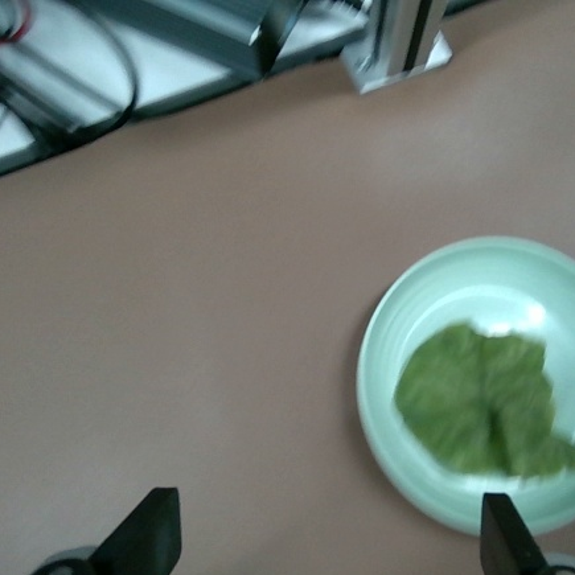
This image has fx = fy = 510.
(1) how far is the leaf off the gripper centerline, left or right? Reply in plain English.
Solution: 0.085 m right.
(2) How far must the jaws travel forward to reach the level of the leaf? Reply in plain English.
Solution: Around 0.191 m forward.
